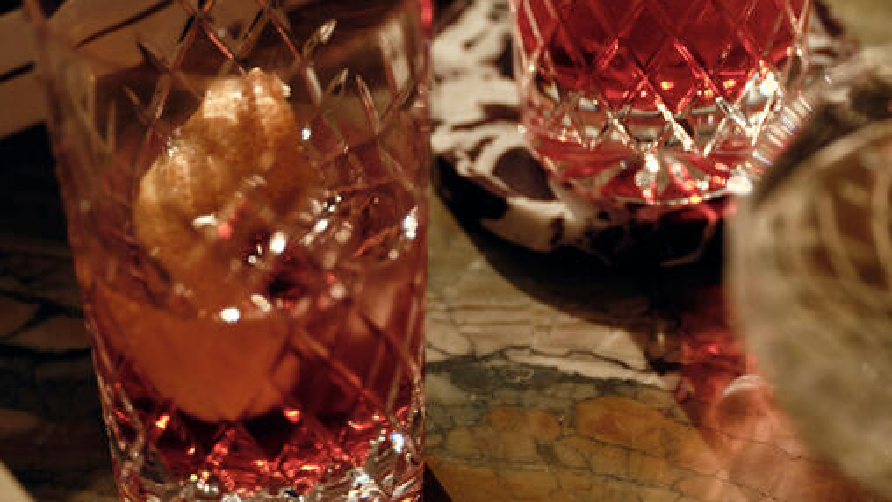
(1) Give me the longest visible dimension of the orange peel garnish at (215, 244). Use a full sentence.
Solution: In real life, the orange peel garnish at (215, 244) is about 6.6 centimetres long.
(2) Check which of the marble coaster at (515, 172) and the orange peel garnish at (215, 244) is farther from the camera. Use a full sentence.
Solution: Of the marble coaster at (515, 172) and the orange peel garnish at (215, 244), the more distant from the viewpoint is the marble coaster.
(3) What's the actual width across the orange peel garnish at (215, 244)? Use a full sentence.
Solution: The span of the orange peel garnish at (215, 244) from edge to edge is 3.0 centimetres.
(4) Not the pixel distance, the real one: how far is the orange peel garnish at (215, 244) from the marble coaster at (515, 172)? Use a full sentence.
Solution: Going straight from the orange peel garnish at (215, 244) to the marble coaster at (515, 172) covers 11.4 centimetres.
